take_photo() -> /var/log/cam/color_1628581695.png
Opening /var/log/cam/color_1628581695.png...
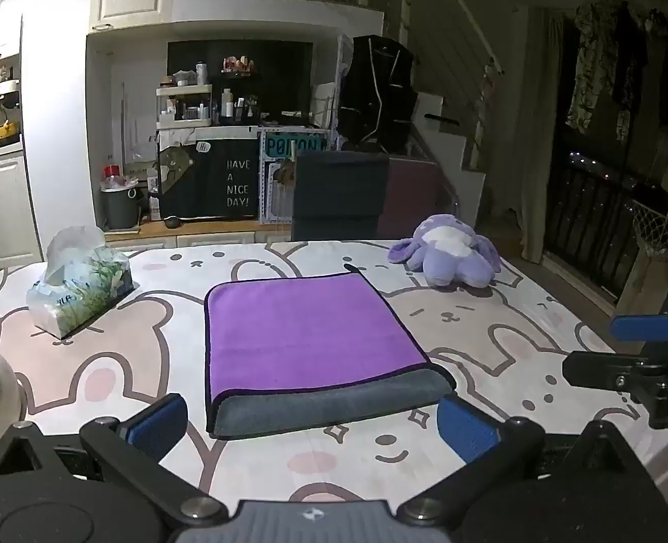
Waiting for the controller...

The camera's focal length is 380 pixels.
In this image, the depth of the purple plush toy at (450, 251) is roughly 2.4 ft.
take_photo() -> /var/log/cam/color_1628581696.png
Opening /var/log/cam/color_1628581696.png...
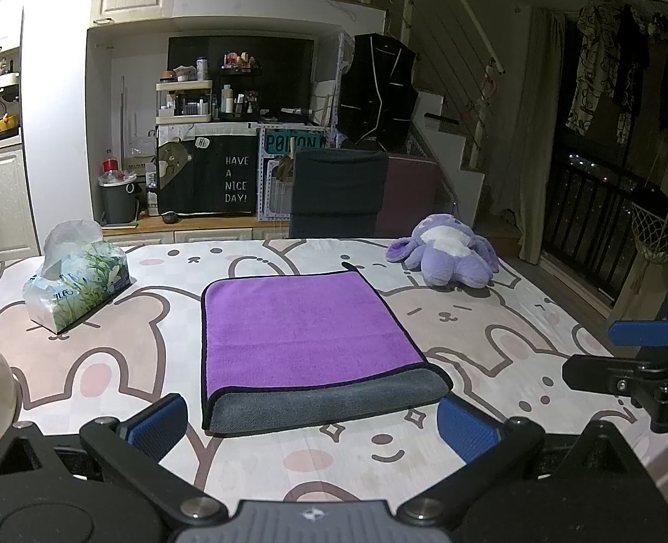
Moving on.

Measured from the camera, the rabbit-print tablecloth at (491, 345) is 1.9 ft away.
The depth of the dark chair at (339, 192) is 4.8 ft.
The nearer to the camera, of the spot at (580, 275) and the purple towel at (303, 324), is the purple towel at (303, 324).
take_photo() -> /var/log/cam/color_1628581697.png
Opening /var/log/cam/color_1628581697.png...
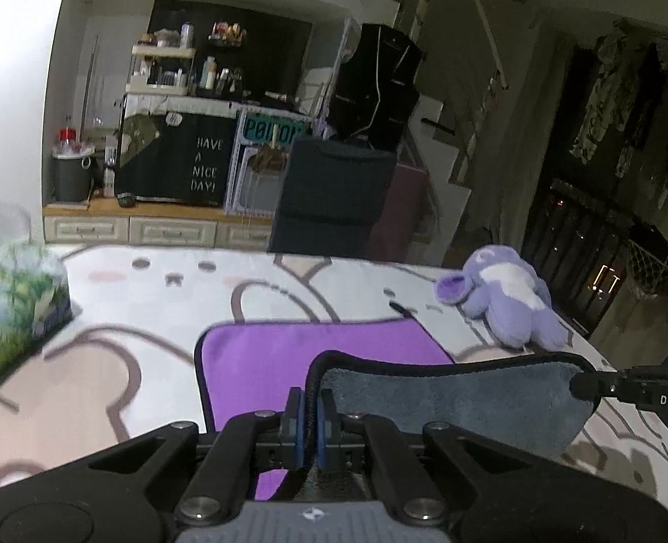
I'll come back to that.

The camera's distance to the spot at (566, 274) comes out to 8.6 ft.
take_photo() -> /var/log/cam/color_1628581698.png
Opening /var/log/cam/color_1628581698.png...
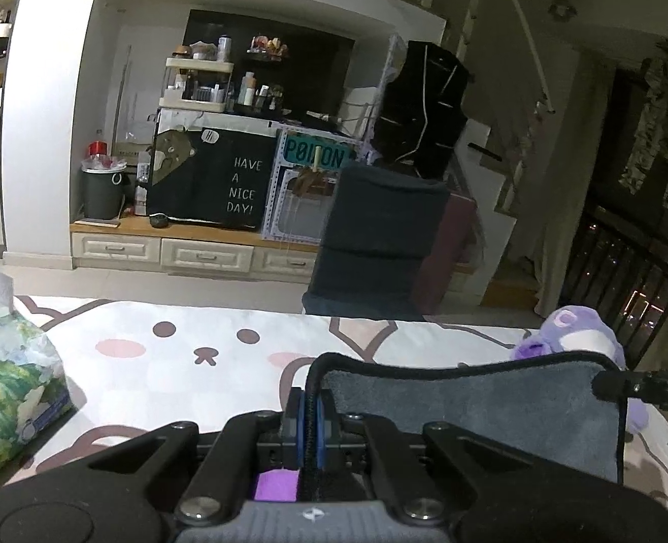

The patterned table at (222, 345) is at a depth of 1.2 ft.
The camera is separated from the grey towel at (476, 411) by 0.7 ft.
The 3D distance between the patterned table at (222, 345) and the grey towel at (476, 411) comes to 0.8 ft.
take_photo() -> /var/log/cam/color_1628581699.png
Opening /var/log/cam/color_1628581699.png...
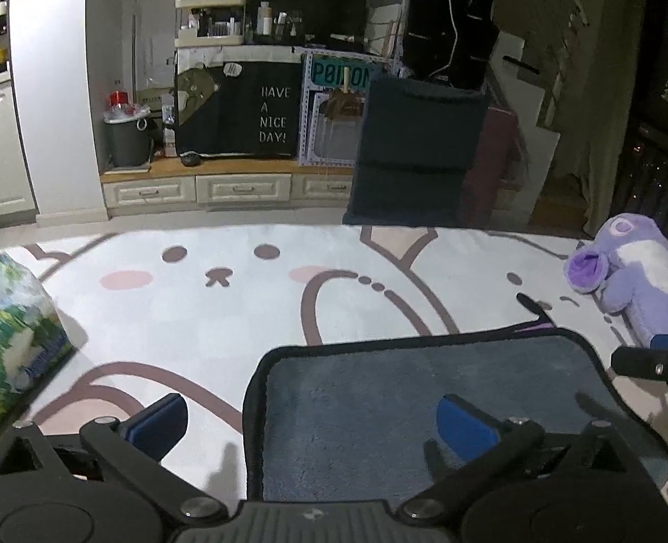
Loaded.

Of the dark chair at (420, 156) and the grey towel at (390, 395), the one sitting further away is the dark chair.
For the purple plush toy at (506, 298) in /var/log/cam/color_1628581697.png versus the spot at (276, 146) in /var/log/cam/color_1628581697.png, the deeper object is the spot at (276, 146) in /var/log/cam/color_1628581697.png.
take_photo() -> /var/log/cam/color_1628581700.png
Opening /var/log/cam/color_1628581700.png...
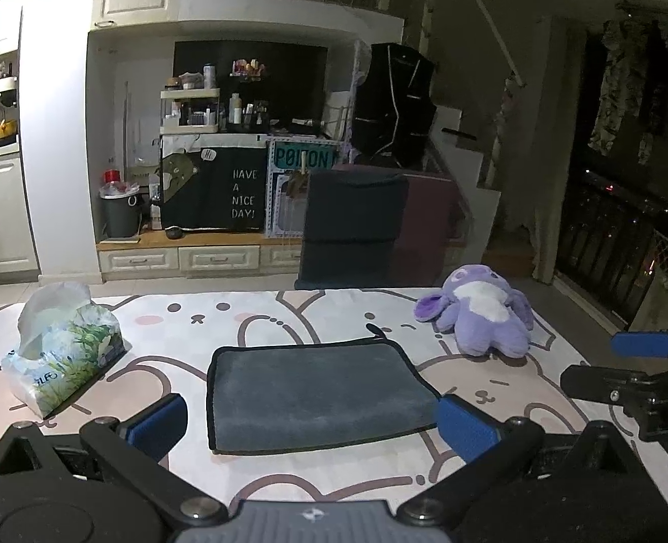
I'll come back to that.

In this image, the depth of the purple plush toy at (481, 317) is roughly 2.0 ft.
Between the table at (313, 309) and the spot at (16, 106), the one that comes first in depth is the table at (313, 309).
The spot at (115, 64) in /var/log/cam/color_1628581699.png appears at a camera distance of 5.2 ft.
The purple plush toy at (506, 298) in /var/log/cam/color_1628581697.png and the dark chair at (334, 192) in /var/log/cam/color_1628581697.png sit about 2.6 ft from each other.
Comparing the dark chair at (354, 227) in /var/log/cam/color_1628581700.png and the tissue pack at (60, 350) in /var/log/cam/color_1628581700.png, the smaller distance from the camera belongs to the tissue pack.
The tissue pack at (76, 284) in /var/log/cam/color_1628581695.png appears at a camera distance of 1.6 ft.
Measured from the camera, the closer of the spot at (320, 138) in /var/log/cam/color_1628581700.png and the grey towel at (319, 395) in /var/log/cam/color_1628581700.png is the grey towel at (319, 395) in /var/log/cam/color_1628581700.png.
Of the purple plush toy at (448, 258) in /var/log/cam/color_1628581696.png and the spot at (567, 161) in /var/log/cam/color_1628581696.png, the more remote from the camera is the spot at (567, 161) in /var/log/cam/color_1628581696.png.
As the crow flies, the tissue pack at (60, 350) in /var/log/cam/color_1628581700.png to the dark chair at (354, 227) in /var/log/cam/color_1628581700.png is 3.6 ft.
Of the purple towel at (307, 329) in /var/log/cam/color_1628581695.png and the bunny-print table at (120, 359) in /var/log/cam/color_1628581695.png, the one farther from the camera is the purple towel.
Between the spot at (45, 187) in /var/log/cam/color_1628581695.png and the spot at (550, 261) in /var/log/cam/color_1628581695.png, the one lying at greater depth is the spot at (550, 261) in /var/log/cam/color_1628581695.png.
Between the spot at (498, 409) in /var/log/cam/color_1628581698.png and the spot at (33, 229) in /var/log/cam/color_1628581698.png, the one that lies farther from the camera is the spot at (33, 229) in /var/log/cam/color_1628581698.png.
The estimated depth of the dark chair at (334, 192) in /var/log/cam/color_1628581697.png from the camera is 4.0 ft.
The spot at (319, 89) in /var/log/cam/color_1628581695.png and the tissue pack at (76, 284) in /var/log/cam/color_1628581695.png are 7.3 ft apart.
